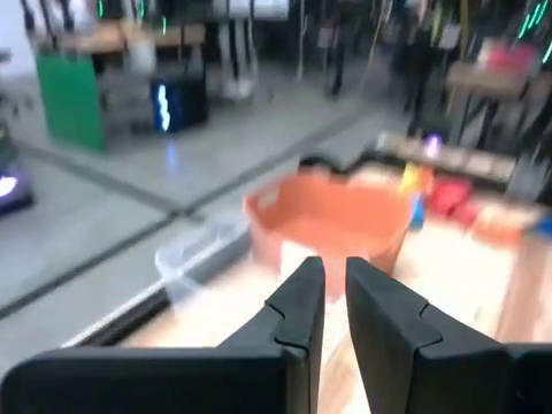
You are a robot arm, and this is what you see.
The scene depth at the spot at pixel [97, 194] is 8.6 ft.
The real-world distance between the spot at pixel [549, 219] and the spot at pixel [97, 194] is approximately 8.7 ft.
The image puts the spot at pixel [369, 376] at a depth of 0.3 ft.
